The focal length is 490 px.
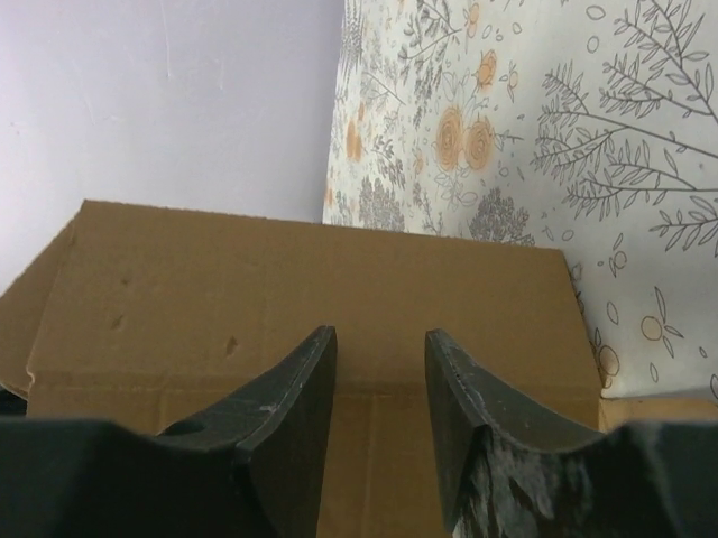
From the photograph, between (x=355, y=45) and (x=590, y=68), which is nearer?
(x=590, y=68)

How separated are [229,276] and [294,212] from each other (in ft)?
2.128

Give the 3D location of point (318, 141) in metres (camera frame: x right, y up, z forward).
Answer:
(-0.061, 0.192, 0.738)

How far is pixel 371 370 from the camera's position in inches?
6.21

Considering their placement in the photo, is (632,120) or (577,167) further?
(577,167)

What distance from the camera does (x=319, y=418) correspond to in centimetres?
11.2

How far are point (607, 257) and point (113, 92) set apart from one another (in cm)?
66.4

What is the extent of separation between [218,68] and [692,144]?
63.0cm

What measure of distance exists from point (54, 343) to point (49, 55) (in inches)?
24.10

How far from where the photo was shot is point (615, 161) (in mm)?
168

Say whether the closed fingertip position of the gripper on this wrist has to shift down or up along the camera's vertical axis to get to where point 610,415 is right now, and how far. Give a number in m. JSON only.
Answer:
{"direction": "down", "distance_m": 0.034}

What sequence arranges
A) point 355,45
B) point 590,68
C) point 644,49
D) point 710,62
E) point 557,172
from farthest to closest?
point 355,45 > point 557,172 > point 590,68 > point 644,49 > point 710,62

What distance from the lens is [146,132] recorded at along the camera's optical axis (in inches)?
26.92

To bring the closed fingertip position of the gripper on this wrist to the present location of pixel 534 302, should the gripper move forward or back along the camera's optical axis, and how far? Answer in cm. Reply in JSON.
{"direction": "forward", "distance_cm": 3.6}

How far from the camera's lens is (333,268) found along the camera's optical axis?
0.577 feet

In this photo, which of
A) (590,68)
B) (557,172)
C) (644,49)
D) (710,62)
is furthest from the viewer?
(557,172)

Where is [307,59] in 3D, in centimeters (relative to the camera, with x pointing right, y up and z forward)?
(-6.9, 28.5, 66.6)

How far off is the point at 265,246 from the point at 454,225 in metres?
0.156

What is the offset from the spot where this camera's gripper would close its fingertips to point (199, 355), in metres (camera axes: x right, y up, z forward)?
(-0.055, -0.007, 0.001)

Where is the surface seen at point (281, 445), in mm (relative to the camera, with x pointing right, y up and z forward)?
(-12, -27, 74)

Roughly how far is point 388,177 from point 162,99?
0.399 metres

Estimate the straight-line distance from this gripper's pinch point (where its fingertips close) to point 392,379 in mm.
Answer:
19

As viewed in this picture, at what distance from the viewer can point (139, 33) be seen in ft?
2.002

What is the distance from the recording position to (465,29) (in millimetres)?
281

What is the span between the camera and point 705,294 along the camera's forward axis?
13.6cm

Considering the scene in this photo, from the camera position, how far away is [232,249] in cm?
17.2

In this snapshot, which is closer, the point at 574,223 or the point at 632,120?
the point at 632,120
